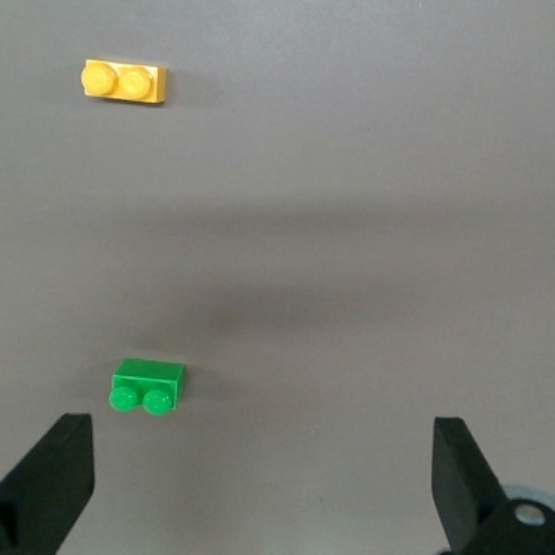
Counting only the direction the gripper points, the yellow block seen at (113, 81) is ahead of the jaw tips by 33.6 centimeters.
In the left-right direction, the small green two-stud plastic brick seen at (151, 383) is displaced from the claw by 13.6 centimeters to the left.
Measured along the approach axis, the fingertips are short of the small green two-stud plastic brick seen at (151, 383) by 37.8 centimeters.
Measured left/right from the fingertips, the yellow block seen at (113, 81) sits 15.0 centimeters to the left.
